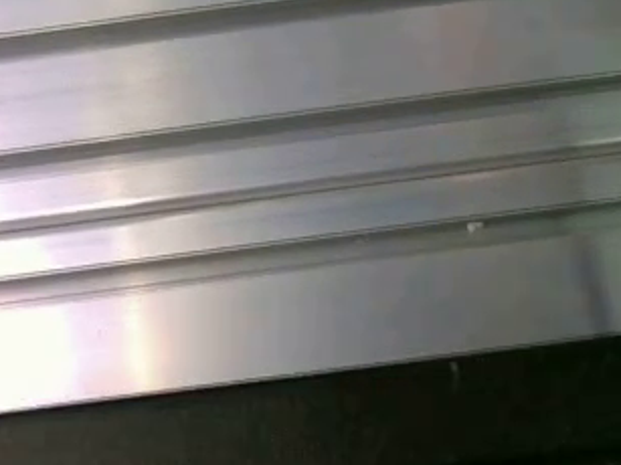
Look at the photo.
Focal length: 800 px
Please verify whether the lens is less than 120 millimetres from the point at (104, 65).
No

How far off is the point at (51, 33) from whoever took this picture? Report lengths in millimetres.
274 millimetres

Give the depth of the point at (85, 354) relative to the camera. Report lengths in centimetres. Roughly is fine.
25 centimetres

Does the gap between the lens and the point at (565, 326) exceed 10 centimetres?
Yes

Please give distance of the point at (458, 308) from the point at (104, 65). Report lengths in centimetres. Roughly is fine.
14 centimetres

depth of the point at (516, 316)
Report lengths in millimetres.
236 millimetres

